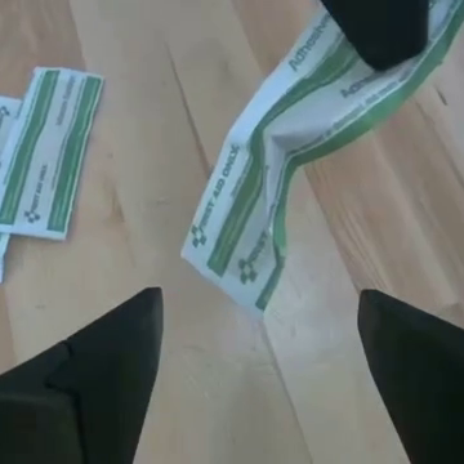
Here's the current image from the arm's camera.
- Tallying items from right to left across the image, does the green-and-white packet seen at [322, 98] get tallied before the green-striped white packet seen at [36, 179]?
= yes
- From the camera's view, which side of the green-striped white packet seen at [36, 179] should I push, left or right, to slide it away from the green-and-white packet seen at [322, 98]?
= right
